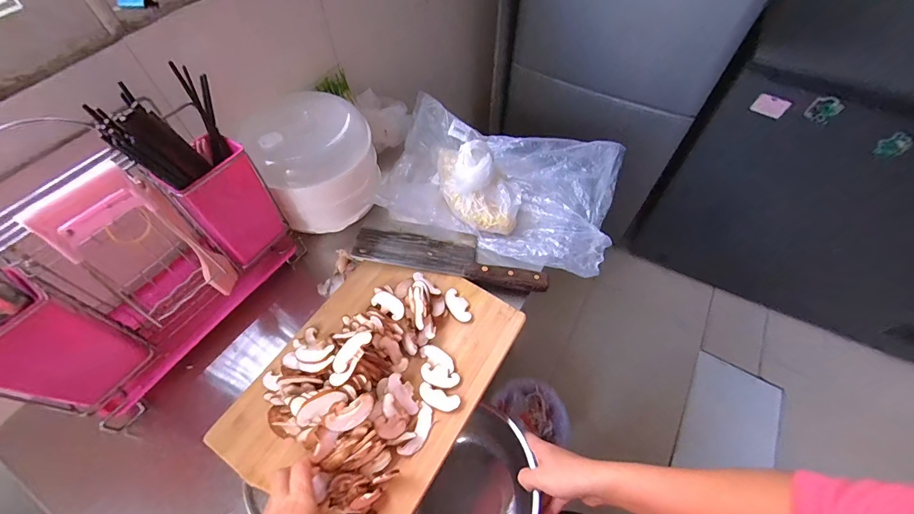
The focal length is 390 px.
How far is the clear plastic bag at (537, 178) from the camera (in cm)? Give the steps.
Edges: (380, 184), (612, 244)
Actual size across the line of sight: about 40.9 cm
Size in the image = sqrt((612 - 380)^2 + (244 - 184)^2) = 240 px
Depth = focal length * actual size / size in the image = 390 * 40.9 / 240 = 66.5 cm
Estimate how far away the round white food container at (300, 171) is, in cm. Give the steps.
Edges: (281, 97), (357, 221)
Actual size across the line of sight: about 23.1 cm
Size in the image = sqrt((357 - 281)^2 + (221 - 97)^2) = 145 px
Depth = focal length * actual size / size in the image = 390 * 23.1 / 145 = 62.1 cm
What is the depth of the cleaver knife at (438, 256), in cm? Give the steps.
Edges: (355, 239), (548, 281)
Actual size across the line of sight: about 31.3 cm
Size in the image = sqrt((548 - 355)^2 + (281 - 239)^2) = 198 px
Depth = focal length * actual size / size in the image = 390 * 31.3 / 198 = 61.7 cm
